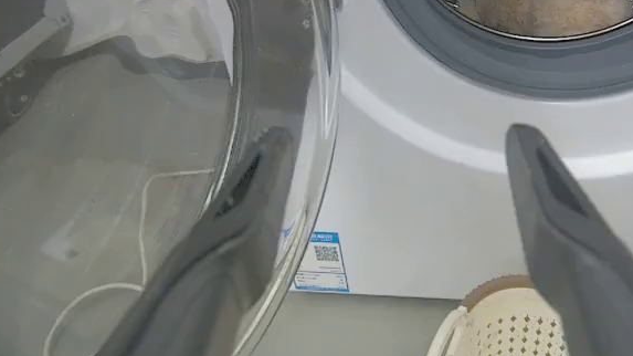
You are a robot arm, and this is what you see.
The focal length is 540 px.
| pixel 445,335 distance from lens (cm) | 46 |
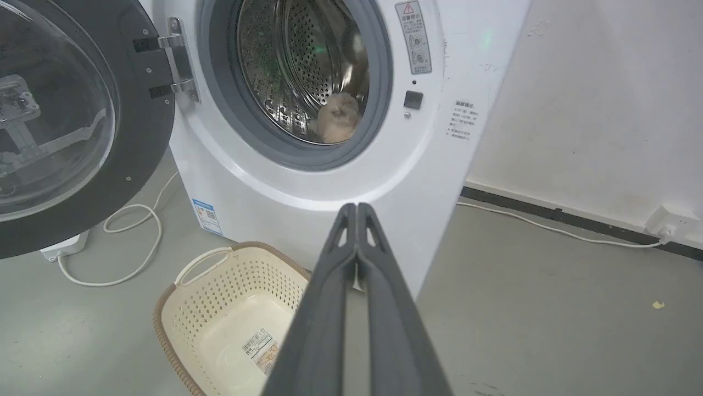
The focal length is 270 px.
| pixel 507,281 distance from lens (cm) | 71 |
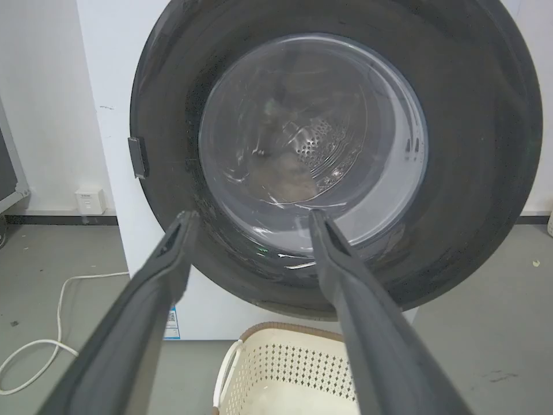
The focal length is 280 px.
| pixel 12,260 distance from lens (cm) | 88 |
